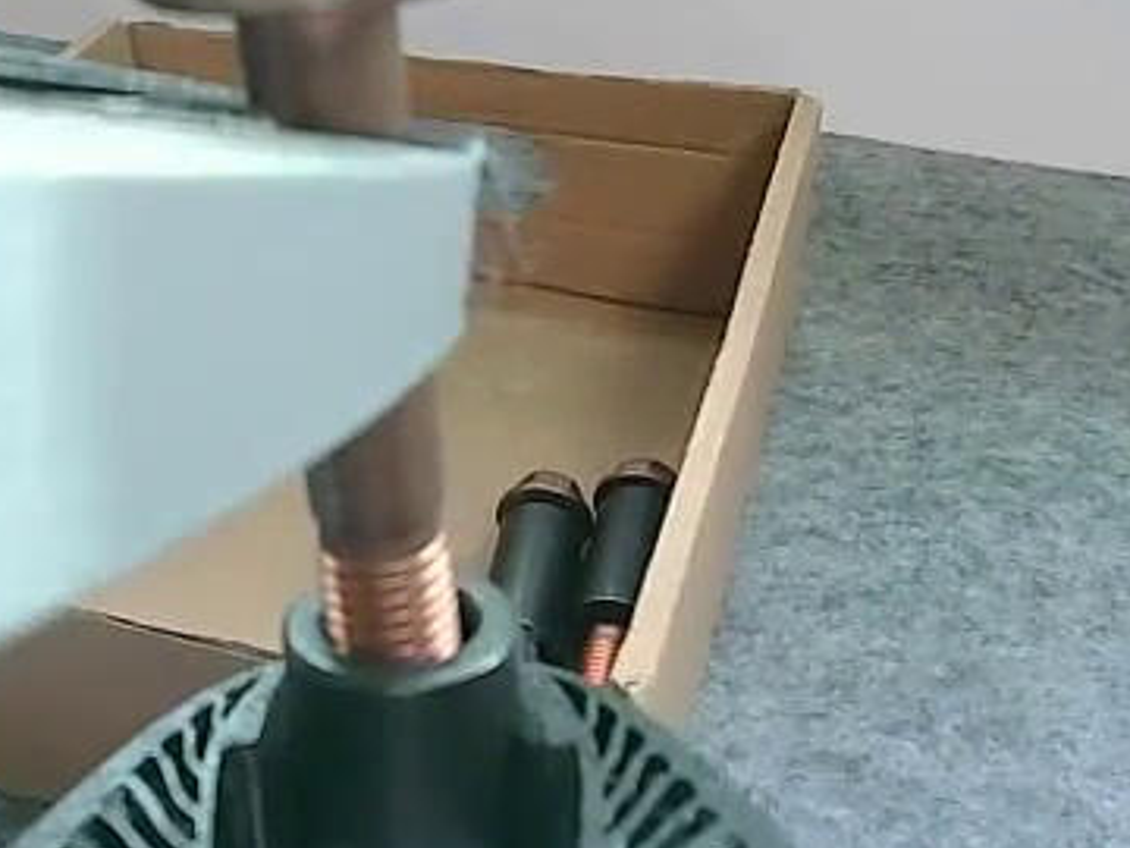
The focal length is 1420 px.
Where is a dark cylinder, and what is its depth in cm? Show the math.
Location: (393, 752)
Opposite edges: (287, 804), (507, 812)
Span in pixels = √((507 − 287)² + (812 − 804)²) = 220 px
Physical span ≈ 1.8 cm
Depth = focal length × physical span / span in pixels = 1420 × 1.8 / 220 = 11.6 cm
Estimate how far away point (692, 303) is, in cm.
37.6
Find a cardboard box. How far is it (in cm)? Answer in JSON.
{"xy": [638, 309], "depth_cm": 38.3}
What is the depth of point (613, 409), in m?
0.35
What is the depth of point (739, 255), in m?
0.36
